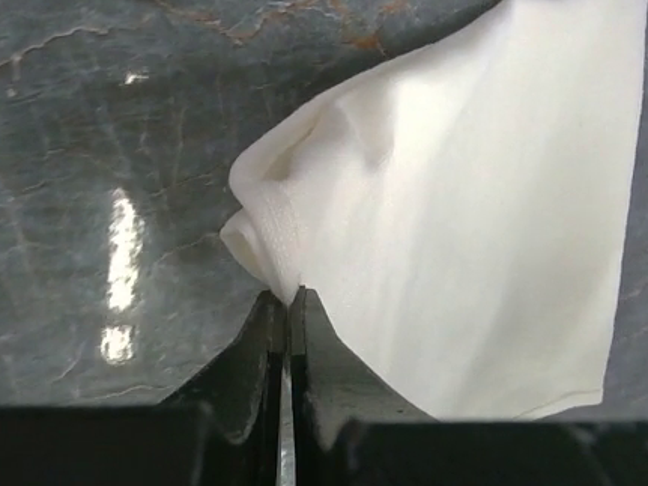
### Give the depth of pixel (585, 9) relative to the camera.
It's 26.3 centimeters away.

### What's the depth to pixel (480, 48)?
Somewhere near 23.5 centimeters.

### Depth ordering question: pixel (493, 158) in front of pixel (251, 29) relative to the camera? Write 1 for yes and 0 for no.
0

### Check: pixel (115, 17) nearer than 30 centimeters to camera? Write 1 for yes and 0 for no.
1

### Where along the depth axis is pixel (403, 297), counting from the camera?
The depth is 26.8 centimeters.

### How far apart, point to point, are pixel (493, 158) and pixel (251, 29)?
~13.2 centimeters

